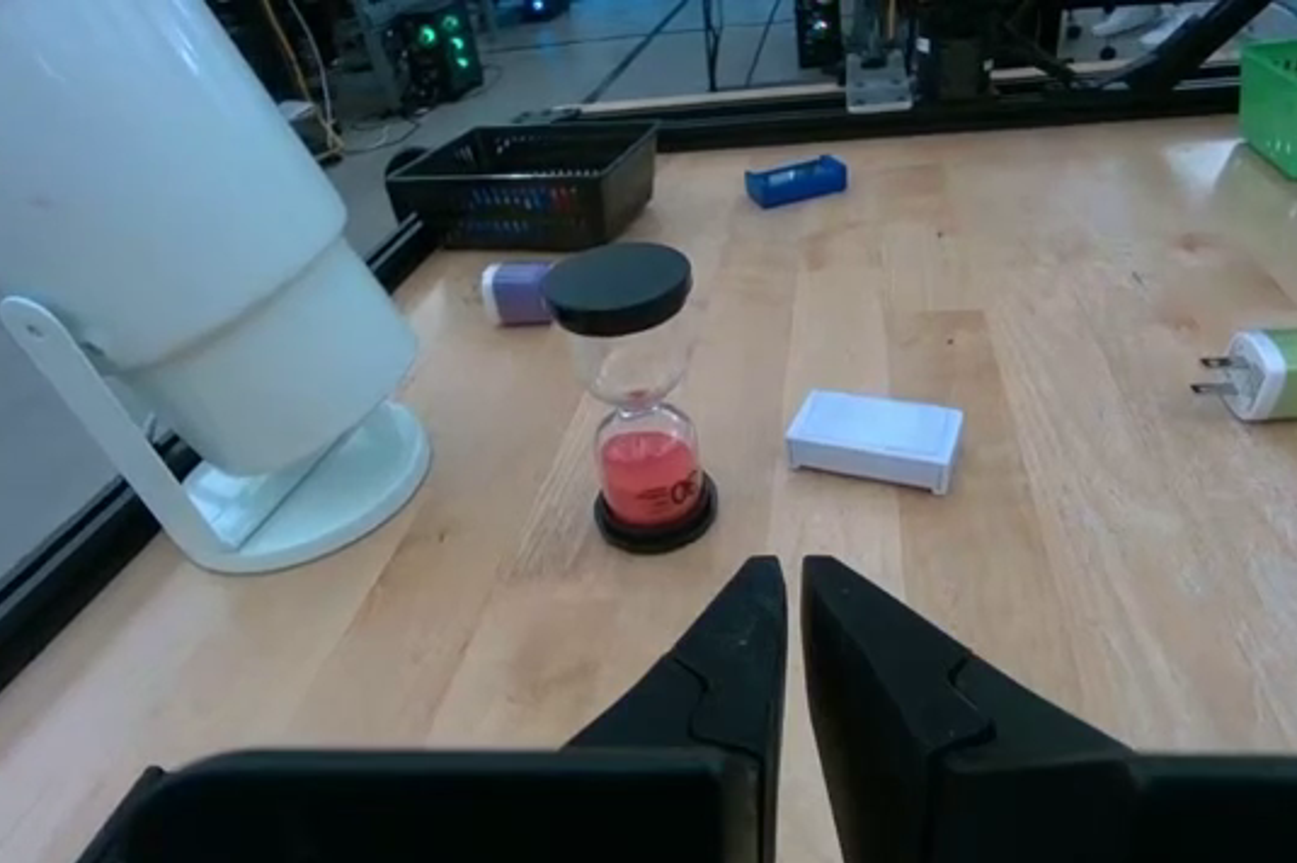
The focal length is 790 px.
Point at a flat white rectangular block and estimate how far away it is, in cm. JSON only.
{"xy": [873, 437], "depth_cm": 29.0}
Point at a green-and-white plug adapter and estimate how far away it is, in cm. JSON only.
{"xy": [1283, 376], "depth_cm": 27.8}
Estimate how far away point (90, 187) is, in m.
0.210
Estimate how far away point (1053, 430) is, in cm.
30.7
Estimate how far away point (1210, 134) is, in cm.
53.7
